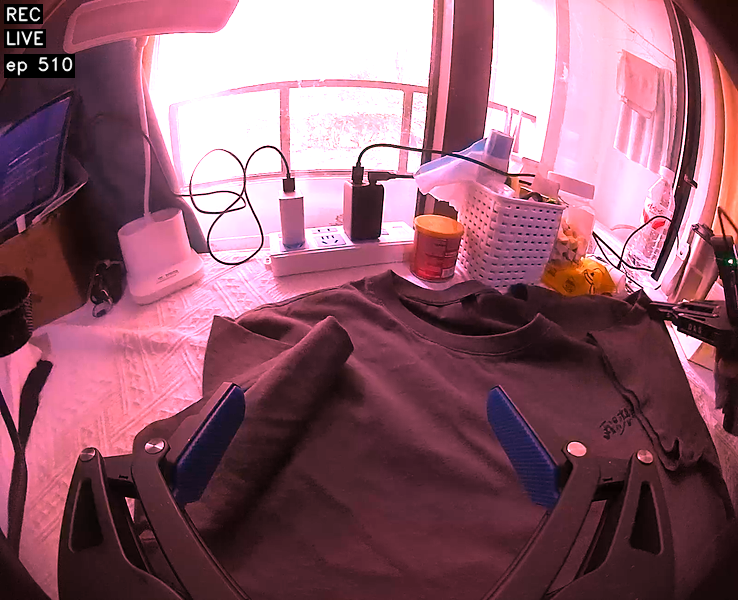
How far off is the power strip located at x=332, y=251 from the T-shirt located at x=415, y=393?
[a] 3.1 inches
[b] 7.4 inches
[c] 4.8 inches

[b] 7.4 inches

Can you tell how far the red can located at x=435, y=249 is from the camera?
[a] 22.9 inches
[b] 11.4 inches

[b] 11.4 inches

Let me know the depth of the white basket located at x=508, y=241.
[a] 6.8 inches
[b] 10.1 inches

[b] 10.1 inches

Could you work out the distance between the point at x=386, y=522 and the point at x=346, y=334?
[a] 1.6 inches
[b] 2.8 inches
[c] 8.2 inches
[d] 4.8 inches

[d] 4.8 inches

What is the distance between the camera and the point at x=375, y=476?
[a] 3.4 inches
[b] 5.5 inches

[b] 5.5 inches

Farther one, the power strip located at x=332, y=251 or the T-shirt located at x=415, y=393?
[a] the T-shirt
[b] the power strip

[b] the power strip

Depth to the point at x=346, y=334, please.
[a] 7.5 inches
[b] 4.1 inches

[a] 7.5 inches

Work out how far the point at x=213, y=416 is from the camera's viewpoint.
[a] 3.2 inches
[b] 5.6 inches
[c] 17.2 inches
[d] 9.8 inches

[a] 3.2 inches

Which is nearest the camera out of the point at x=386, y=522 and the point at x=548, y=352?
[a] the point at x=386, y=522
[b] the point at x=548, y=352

[a] the point at x=386, y=522

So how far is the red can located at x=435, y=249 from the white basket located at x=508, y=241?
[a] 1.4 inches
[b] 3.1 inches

[b] 3.1 inches

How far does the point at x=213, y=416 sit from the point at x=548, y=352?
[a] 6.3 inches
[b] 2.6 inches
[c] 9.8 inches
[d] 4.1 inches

[c] 9.8 inches

